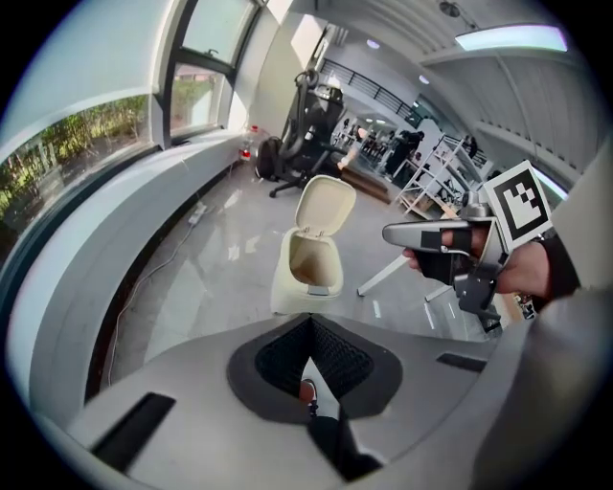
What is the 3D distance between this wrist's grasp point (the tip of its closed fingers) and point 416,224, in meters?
0.138

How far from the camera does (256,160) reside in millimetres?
1377

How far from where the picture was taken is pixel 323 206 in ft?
1.691

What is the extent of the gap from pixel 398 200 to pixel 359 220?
2.161 meters

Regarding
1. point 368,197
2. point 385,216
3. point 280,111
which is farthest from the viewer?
point 368,197

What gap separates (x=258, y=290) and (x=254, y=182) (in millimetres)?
1119

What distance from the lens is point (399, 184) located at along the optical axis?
10.501 feet

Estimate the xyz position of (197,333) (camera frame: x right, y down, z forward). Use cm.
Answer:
(-48.7, 39.6, 48.7)

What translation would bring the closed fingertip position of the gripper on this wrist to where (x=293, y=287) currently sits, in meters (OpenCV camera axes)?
(-0.050, 0.073, 0.296)

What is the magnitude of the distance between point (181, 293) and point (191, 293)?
5.0 centimetres

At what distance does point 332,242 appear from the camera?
0.587 m

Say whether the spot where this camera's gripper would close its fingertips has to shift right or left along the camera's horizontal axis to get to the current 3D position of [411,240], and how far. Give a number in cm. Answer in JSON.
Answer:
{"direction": "right", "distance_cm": 10.9}

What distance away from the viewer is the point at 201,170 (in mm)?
846

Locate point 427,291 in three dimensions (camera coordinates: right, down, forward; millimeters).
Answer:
(1282, 512, 1260)

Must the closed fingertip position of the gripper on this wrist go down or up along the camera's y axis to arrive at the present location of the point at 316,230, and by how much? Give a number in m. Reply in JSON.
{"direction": "up", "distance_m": 0.109}

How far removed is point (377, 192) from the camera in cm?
245.2

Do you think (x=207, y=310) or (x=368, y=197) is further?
(x=368, y=197)

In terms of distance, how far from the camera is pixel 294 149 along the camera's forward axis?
3.299 ft

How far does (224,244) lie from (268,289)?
393 millimetres

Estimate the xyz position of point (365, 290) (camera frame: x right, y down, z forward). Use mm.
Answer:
(376, 308, 896)

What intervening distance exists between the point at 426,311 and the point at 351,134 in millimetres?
5484

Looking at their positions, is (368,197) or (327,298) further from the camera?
(368,197)

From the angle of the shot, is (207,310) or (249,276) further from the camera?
(249,276)

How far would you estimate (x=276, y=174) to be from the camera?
4.872ft

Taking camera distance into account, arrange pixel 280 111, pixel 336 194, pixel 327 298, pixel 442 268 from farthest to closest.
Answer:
pixel 280 111 → pixel 336 194 → pixel 327 298 → pixel 442 268

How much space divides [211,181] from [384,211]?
2.408 meters

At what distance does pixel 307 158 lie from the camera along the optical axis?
42.13 inches
